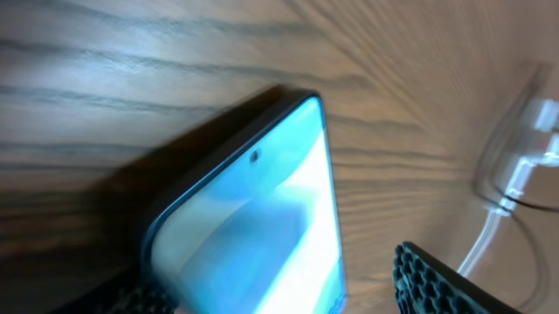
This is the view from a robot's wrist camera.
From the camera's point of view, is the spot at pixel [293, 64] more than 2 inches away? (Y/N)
Y
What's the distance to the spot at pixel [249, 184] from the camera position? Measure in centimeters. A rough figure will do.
approx. 9 centimeters
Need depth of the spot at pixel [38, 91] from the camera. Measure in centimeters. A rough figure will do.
approx. 6 centimeters
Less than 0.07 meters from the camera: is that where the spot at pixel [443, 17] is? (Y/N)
N
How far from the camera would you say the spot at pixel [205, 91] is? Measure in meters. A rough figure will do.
approx. 0.09 meters
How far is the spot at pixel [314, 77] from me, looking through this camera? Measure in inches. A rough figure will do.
approx. 4 inches
